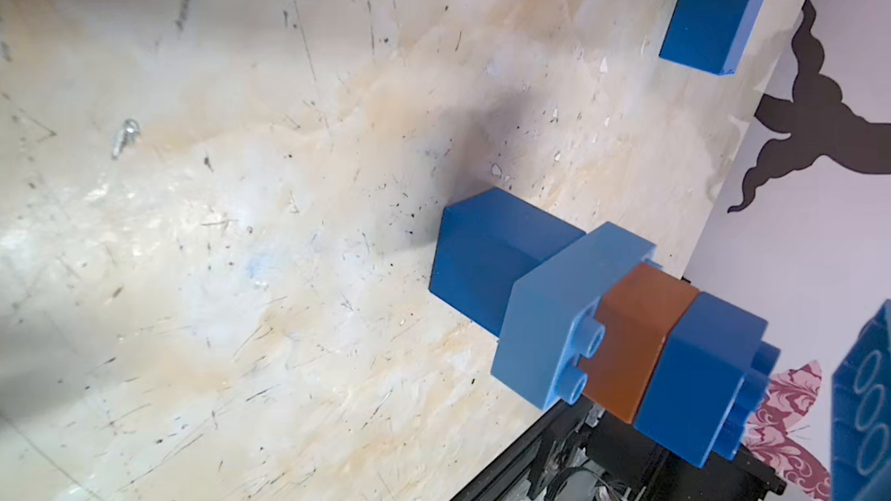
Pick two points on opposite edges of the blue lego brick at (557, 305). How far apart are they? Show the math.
Actual size ≈ 2.6 cm
Edge pixels: (514, 284), (603, 329)
Apparent size = √((603 - 514)² + (329 - 284)²) = 100 px
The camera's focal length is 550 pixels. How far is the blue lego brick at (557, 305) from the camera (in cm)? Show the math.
Distance from the camera = focal length × actual size / apparent size = 550 × 2.6 / 100 = 14.3 cm
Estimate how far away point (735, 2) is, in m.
0.260
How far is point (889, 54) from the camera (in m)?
0.586
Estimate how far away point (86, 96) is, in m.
0.086
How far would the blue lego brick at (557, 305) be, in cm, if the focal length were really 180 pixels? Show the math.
Distance from the camera = focal length × actual size / apparent size = 180 × 2.6 / 100 = 4.7 cm
